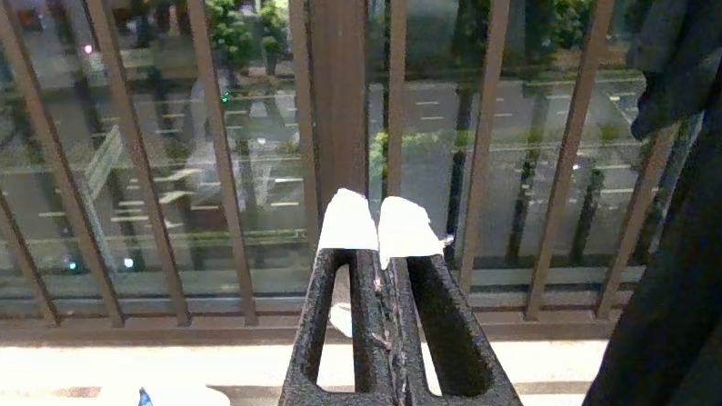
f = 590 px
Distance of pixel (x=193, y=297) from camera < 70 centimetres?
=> no
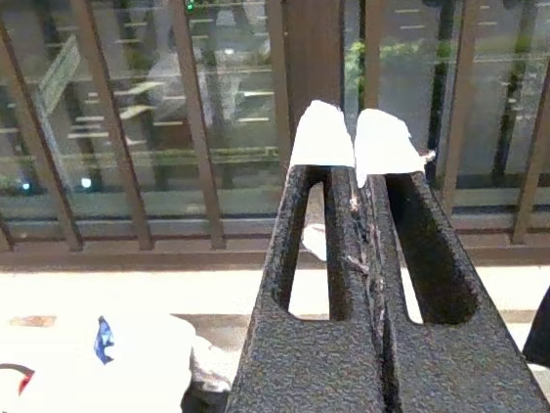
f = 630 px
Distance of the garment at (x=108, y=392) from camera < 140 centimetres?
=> yes
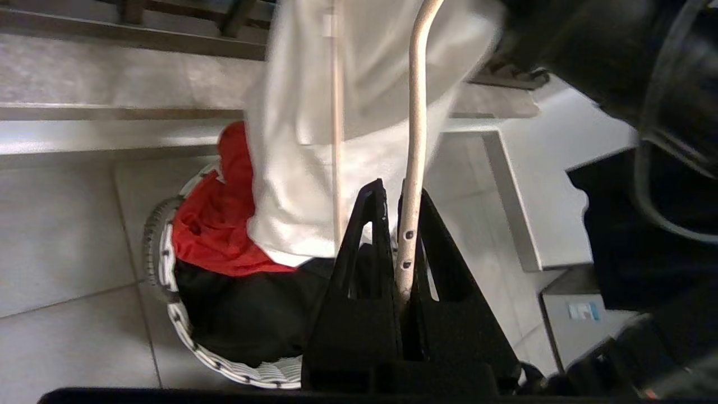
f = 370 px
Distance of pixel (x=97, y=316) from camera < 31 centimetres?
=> no
